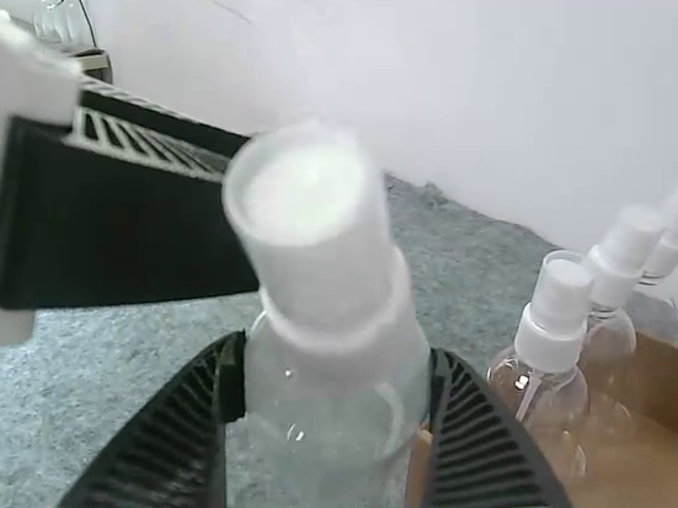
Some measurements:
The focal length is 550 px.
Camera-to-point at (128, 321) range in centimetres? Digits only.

37

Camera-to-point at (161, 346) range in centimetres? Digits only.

35

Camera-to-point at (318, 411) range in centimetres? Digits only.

12

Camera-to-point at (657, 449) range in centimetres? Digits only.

33

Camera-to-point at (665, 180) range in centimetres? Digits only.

47

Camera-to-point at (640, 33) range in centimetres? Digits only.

44

